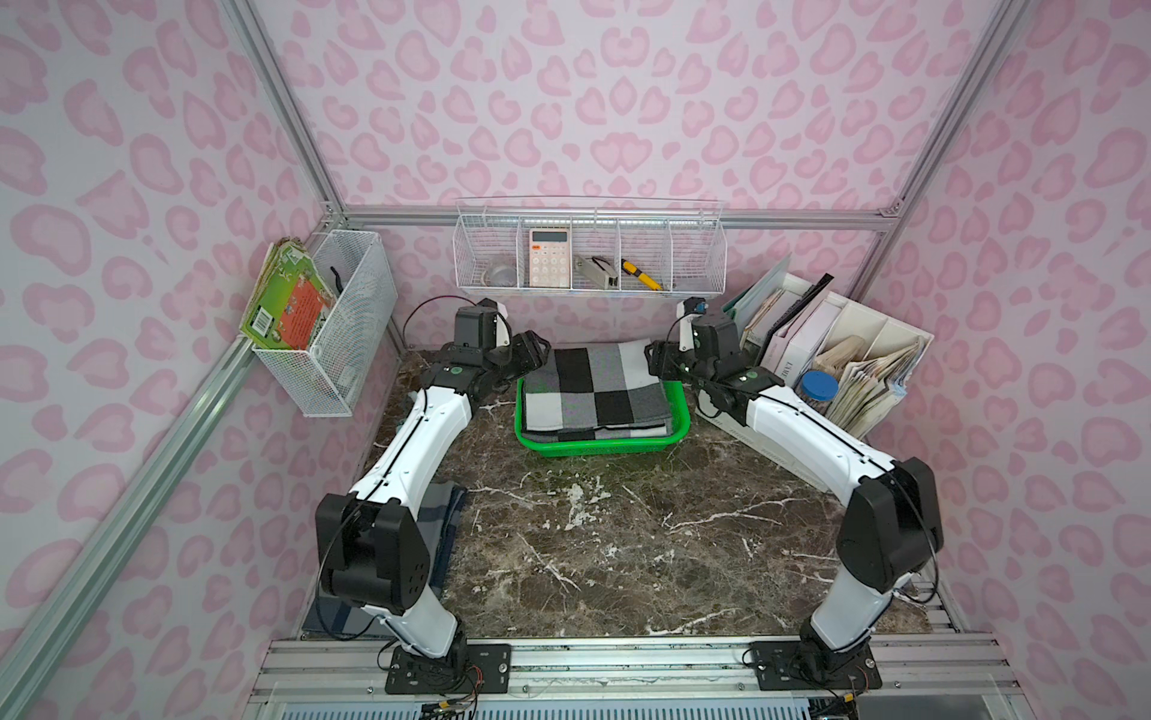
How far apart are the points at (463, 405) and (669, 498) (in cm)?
53.8
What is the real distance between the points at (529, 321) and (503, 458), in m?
0.394
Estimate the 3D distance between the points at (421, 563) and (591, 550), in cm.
45.3
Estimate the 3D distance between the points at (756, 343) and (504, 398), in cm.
60.6
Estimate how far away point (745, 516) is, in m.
0.921
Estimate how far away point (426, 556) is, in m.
0.501
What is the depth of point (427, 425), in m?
0.541
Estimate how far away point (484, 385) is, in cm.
63.8
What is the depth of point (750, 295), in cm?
87.8
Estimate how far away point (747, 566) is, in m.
0.857
